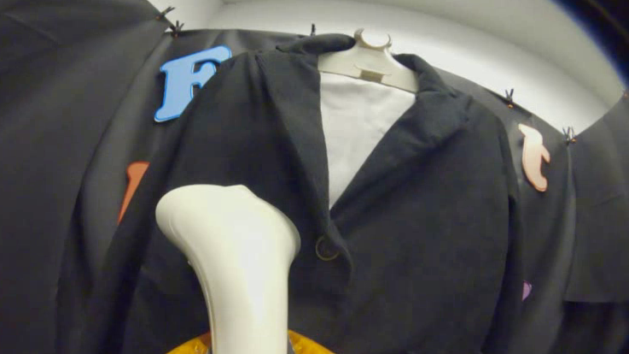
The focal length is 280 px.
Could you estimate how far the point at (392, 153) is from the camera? 264mm
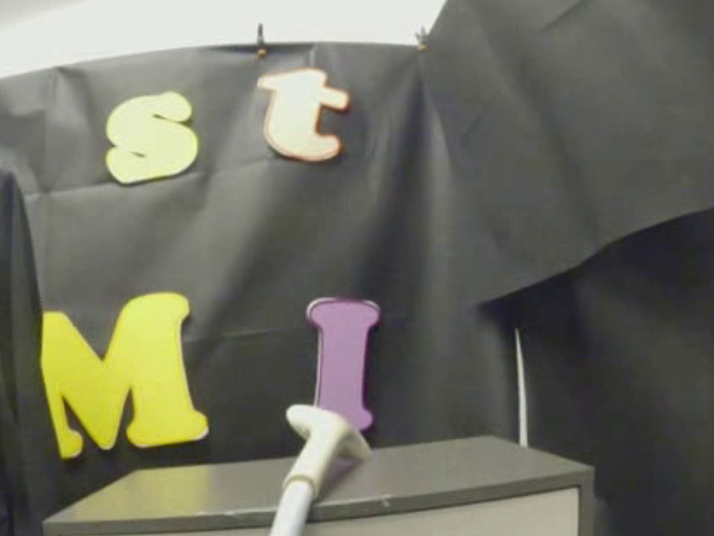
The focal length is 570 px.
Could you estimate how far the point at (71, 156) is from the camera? 1077mm
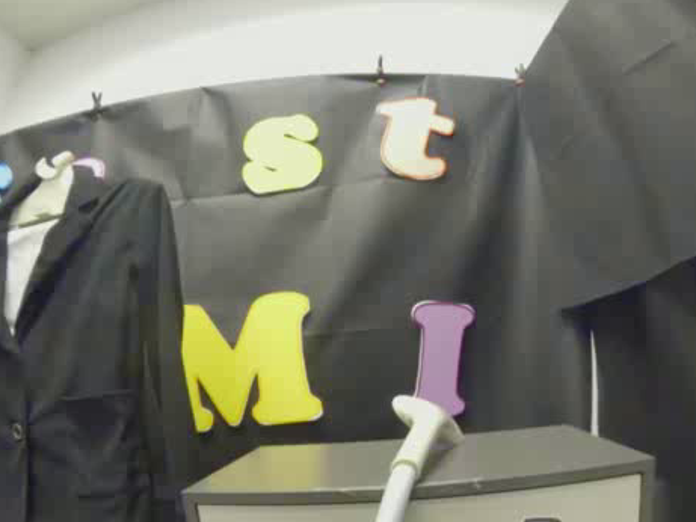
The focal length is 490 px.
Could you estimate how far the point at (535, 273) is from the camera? 1090mm
